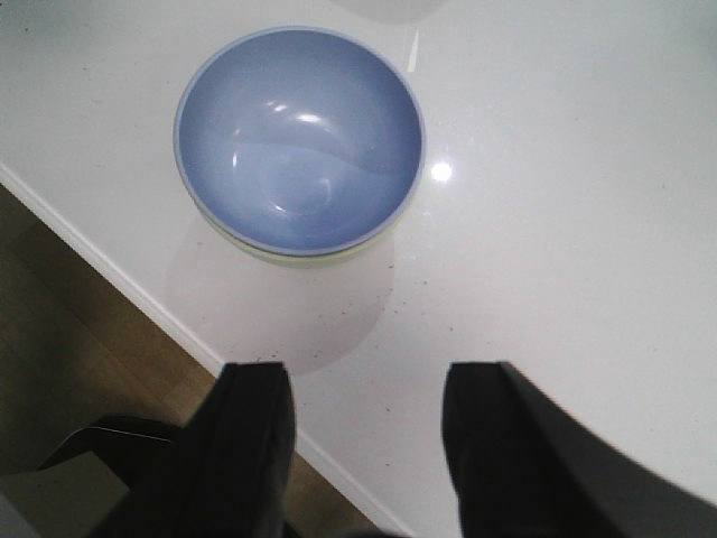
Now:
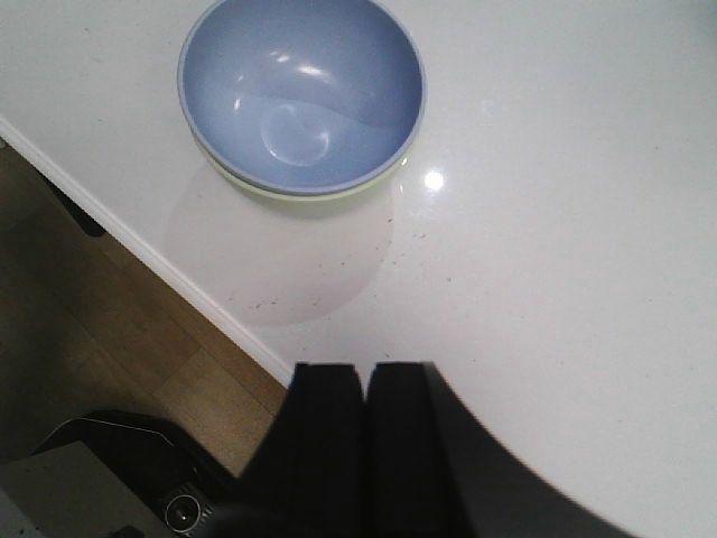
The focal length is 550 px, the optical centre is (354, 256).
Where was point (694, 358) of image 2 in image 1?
[697, 408]
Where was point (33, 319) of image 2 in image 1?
[42, 327]
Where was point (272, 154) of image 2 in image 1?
[272, 201]
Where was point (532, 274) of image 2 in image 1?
[535, 322]
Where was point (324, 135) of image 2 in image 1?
[325, 180]
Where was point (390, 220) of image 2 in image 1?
[391, 266]
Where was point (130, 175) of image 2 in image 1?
[131, 223]
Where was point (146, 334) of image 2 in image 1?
[154, 340]
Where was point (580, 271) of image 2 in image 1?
[583, 319]
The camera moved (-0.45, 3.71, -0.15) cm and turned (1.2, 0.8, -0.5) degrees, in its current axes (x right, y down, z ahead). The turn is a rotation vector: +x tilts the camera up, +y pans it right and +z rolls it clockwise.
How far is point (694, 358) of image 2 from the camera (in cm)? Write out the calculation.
In image 1: (697, 408)
Lens distortion: small
With the camera's turn undone = (697, 408) rotated by (-1.2, -0.8, 0.5) degrees = (687, 422)
Disparity in y = 422 - 358 = 64 px
Pixels from centre = 422 - 256 = 166 px
Depth = (focal length * move down - pixels from centre * move ahead) / disparity = (550 * 3.71 - 166 * (-0.15)) / 64 = (2040.5 - (-24.9)) / 64 = 2065.4 / 64 = 32.3 cm
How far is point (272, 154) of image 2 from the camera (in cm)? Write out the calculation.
In image 1: (272, 201)
Lens distortion: small
With the camera's turn undone = (272, 201) rotated by (-1.2, -0.8, 0.5) degrees = (265, 212)
Disparity in y = 212 - 154 = 58 px
Pixels from centre = 212 - 256 = -44 px
Depth = (focal length * move down - pixels from centre * move ahead) / disparity = (550 * 3.71 - (-44) * (-0.15)) / 58 = (2040.5 - 6.6) / 58 = 2033.9 / 58 = 35.1 cm
